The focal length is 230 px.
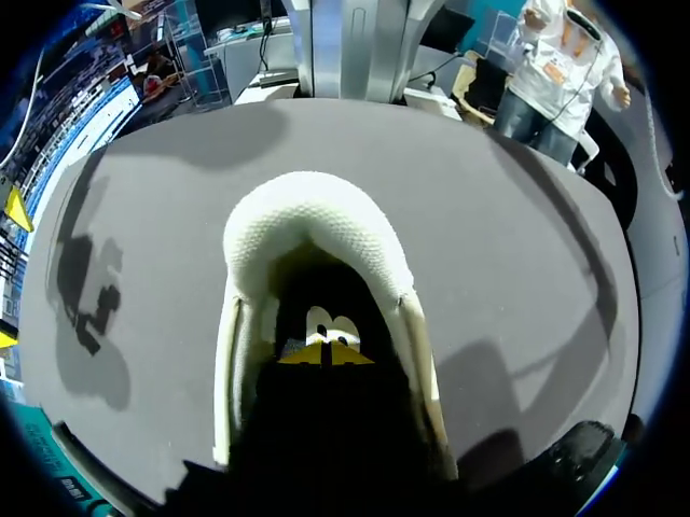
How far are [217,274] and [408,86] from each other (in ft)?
3.197

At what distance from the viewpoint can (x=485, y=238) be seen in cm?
18.5

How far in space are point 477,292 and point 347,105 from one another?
0.890 feet

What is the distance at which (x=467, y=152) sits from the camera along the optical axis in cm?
23.2

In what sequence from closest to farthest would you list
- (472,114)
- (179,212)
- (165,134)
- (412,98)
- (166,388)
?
1. (166,388)
2. (179,212)
3. (165,134)
4. (412,98)
5. (472,114)

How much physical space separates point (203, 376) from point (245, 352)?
0.110 m

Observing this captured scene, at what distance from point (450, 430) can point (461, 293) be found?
0.113m

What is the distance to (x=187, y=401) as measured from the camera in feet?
0.402

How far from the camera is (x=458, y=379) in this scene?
0.138m

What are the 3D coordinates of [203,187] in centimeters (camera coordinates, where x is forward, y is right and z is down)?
(19.6, -13.7, -7.1)

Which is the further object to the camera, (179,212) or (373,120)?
(373,120)

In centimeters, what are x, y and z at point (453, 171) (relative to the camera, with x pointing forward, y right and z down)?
(21.6, 12.7, -9.5)

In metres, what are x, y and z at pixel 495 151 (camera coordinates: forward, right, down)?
(0.242, 0.225, -0.152)

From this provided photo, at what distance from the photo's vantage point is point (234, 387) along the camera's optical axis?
0.064m

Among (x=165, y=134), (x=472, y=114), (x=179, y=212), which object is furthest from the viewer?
(x=472, y=114)

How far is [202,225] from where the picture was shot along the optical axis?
18.0cm

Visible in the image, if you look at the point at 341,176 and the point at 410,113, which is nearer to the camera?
the point at 341,176

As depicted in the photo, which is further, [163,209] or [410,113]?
[410,113]

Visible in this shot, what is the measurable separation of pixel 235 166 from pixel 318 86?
1.660 feet

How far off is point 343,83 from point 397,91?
0.188 m

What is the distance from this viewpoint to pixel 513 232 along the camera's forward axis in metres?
0.190

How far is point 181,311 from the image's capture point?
5.90 inches

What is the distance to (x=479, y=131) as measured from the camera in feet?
0.842
